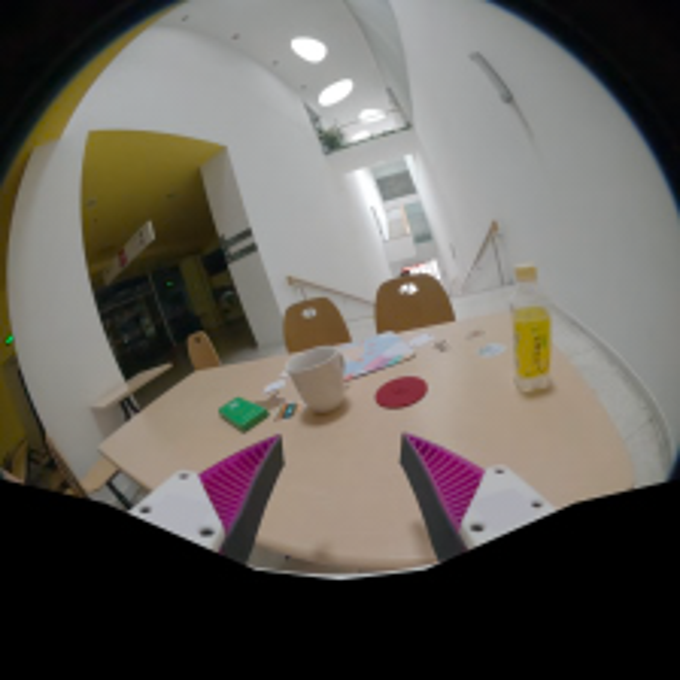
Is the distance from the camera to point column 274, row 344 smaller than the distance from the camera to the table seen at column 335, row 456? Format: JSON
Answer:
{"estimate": false}
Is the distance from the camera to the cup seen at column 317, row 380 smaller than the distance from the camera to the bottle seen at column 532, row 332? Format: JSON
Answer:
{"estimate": false}
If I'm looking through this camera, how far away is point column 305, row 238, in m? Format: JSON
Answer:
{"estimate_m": 4.489}
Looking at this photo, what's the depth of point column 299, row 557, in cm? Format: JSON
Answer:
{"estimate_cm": 19.3}
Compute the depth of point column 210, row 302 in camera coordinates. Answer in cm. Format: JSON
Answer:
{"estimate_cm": 715.2}
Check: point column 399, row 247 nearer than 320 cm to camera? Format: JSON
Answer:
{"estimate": false}
